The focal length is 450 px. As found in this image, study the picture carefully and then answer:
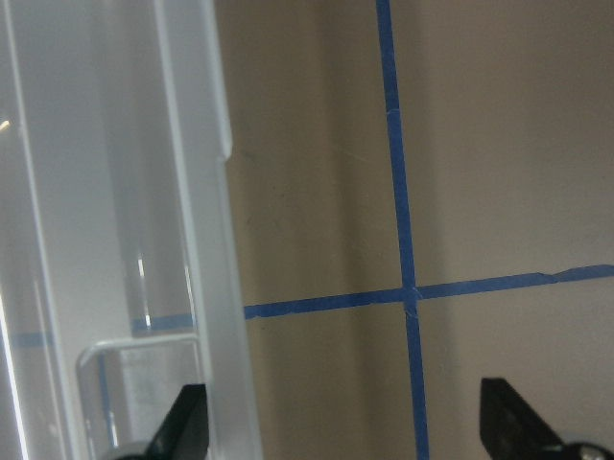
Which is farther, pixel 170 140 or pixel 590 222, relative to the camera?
pixel 590 222

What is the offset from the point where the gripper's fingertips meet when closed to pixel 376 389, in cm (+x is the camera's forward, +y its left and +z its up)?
(16.9, -3.8, -5.9)

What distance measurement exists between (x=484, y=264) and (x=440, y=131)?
0.10 metres

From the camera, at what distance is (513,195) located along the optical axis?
1.069 ft

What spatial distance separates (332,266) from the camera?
32.1 cm

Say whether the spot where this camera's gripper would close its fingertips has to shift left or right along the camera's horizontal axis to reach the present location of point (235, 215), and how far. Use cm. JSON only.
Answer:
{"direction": "left", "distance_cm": 6.3}

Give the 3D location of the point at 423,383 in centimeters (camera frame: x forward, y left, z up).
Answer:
(33.1, -8.6, -11.3)

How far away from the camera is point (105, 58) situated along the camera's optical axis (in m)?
0.30

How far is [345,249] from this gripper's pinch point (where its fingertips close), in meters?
0.17

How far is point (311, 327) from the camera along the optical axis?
323mm

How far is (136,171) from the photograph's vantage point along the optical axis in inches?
12.09

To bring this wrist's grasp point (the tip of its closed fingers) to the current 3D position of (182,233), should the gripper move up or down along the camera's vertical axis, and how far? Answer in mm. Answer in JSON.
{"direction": "up", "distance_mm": 56}

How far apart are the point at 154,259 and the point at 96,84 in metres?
0.12

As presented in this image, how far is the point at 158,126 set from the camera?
306 mm

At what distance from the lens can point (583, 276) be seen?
13.15 inches

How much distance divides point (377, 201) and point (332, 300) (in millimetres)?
78

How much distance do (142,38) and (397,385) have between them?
305 mm

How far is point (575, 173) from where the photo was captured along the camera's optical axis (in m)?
0.33

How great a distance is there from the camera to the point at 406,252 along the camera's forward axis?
12.74 inches

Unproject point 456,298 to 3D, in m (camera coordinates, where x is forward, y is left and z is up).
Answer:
(0.328, -0.109, -0.050)

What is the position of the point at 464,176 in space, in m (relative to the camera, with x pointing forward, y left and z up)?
(0.323, -0.113, 0.040)

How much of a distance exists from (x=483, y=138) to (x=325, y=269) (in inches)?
5.83

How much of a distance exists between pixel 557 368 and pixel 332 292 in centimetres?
18.3
